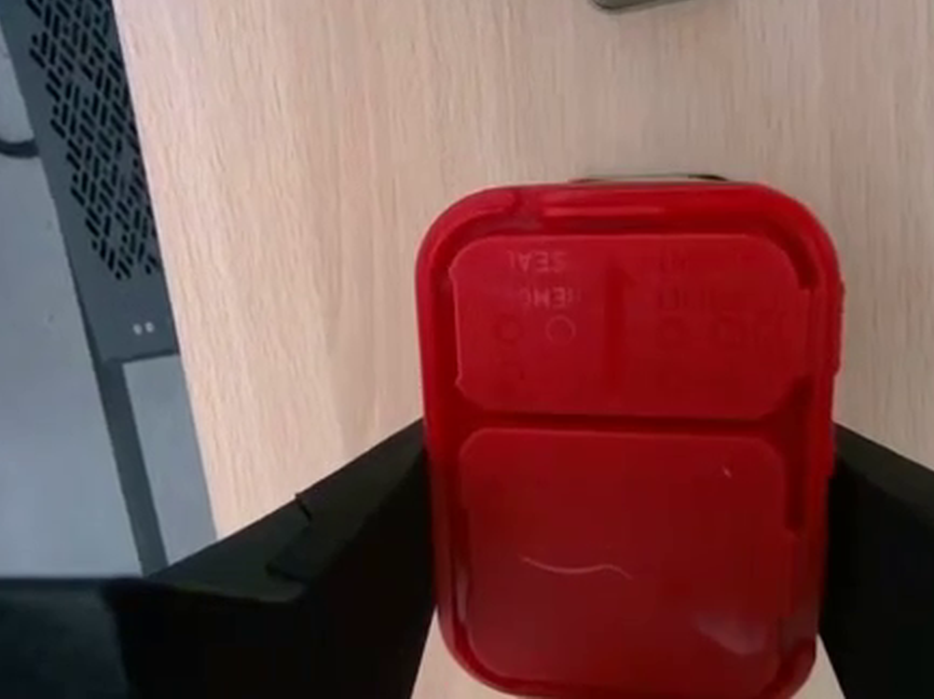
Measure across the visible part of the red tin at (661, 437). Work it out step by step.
Real size ≈ 4.7 cm
Opposite edges: (426, 437), (833, 437)
Size in the image = 833 - 426 = 407 px
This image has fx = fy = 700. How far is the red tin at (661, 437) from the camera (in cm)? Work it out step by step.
Distance from the camera = focal length · real size / size in the image = 700 · 4.7 / 407 = 8.1 cm
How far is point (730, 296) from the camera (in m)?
0.073
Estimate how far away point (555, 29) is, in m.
0.152
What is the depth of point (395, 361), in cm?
17.9
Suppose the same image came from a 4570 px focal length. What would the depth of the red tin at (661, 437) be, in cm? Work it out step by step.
Distance from the camera = focal length · real size / size in the image = 4570 · 4.7 / 407 = 52.8 cm
